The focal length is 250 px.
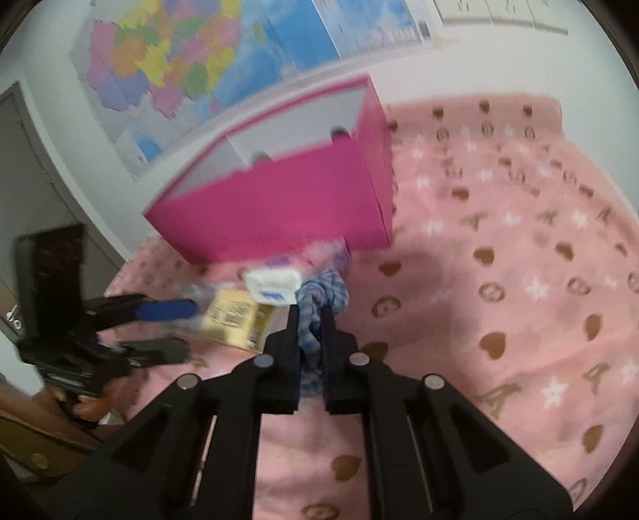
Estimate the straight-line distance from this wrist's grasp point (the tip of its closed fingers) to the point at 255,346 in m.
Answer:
0.060

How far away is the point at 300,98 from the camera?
0.336m

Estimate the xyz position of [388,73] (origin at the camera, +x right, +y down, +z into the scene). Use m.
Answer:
(0.122, -0.274, 0.293)

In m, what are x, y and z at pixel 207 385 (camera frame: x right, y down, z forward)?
(-0.032, 0.042, 0.064)

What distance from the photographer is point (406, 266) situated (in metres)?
0.182

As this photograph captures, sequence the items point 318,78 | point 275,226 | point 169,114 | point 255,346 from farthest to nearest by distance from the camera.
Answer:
point 169,114
point 318,78
point 275,226
point 255,346

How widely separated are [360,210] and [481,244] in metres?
0.104

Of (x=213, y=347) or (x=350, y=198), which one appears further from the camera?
(x=213, y=347)

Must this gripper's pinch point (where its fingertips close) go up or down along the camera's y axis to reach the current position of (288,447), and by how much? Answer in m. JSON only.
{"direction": "down", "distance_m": 0.085}

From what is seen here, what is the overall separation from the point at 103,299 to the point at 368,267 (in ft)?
0.848

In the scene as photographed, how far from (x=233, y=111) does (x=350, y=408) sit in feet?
1.685

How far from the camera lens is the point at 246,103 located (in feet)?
1.320

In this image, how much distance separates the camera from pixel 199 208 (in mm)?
228

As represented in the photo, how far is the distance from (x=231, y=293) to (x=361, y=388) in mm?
168

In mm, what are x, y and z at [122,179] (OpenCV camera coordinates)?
(-721, -276, 716)

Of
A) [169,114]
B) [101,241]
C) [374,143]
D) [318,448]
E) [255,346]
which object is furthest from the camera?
[101,241]

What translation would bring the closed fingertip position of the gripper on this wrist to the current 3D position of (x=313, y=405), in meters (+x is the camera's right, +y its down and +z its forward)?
(0.001, 0.060, 0.003)

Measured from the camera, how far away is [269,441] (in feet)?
0.402

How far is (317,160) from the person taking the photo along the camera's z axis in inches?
6.19

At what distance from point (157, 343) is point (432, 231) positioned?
0.737 ft

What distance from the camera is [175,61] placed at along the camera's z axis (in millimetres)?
347

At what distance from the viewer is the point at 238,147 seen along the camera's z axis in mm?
436

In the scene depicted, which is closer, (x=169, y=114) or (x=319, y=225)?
(x=319, y=225)

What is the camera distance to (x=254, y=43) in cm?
30.3

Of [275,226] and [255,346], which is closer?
[255,346]

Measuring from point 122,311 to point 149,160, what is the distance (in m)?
0.632

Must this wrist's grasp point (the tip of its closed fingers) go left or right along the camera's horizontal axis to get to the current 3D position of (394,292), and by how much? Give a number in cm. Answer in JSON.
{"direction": "right", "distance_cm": 6.1}
